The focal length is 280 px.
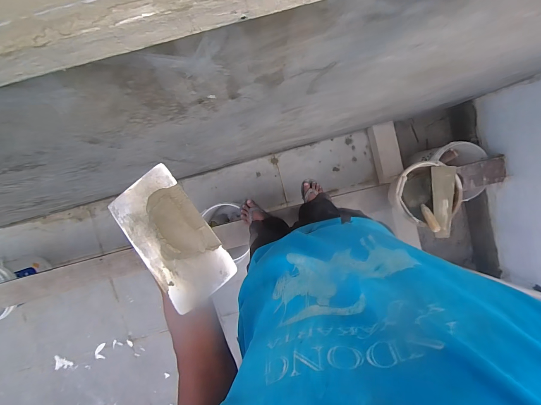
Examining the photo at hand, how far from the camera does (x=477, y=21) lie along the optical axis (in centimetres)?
39.1

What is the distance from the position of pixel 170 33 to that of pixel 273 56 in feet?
0.502

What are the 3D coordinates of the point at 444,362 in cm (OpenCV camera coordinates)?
(11.1, 10.2, 18.1)

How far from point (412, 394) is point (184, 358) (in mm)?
284

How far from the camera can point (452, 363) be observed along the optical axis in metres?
0.179

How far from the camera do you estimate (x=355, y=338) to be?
0.229 meters

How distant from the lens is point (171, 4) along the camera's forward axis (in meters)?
0.170

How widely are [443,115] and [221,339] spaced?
1760 mm

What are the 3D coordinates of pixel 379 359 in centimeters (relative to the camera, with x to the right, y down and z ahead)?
(7.8, 11.2, 20.2)

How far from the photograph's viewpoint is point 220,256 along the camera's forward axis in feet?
1.072

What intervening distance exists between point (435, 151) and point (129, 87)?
151.3 cm

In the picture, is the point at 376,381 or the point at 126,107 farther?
the point at 126,107

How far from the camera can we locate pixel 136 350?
1658 mm

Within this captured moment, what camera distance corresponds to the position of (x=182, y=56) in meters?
0.265

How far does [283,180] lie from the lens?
164.4 centimetres

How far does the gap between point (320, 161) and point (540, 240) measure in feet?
3.608

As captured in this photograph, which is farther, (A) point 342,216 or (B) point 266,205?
(B) point 266,205

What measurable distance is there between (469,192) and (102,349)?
2143mm

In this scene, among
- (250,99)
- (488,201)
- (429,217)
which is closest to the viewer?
(250,99)

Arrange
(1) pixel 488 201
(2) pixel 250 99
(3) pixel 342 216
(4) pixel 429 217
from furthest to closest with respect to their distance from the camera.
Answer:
(1) pixel 488 201 > (4) pixel 429 217 > (3) pixel 342 216 > (2) pixel 250 99

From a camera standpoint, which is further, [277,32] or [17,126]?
[17,126]

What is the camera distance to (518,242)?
1.417 m

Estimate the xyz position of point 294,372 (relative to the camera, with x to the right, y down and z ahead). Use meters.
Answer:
(0.018, 0.132, 0.219)
